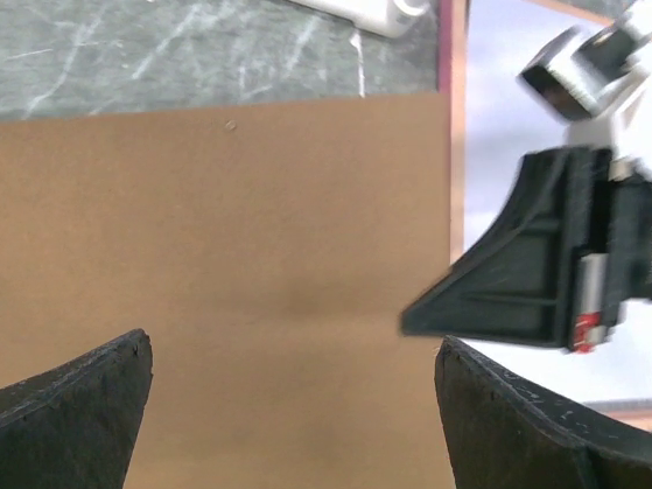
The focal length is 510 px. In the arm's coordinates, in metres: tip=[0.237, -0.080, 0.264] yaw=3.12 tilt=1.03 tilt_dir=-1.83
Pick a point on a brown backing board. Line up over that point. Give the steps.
Brown backing board: pixel (233, 228)
Going straight down, the gripper lands at: (204, 337)
Error right in the image: about 0.011 m
Error up in the image: about 0.061 m
Image right, in the arm's axes = (cos(yaw), sin(yaw)) = (cos(3.12), sin(3.12)) = (-1.000, 0.022)
Image up, in the arm's axes = (-sin(yaw), cos(yaw)) = (-0.022, -1.000)
Move = error right * image right + error up * image up = 0.011 * (-1.000, 0.022) + 0.061 * (-0.022, -1.000) = (-0.012, -0.061) m
New position = tip + move = (0.237, -0.080) + (-0.012, -0.061) = (0.225, -0.141) m
Length of the move = sqrt((-0.012)^2 + (-0.061)^2) = 0.062 m
Lined up before the move (within 0.02 m)? 0.062 >= 0.02, so no
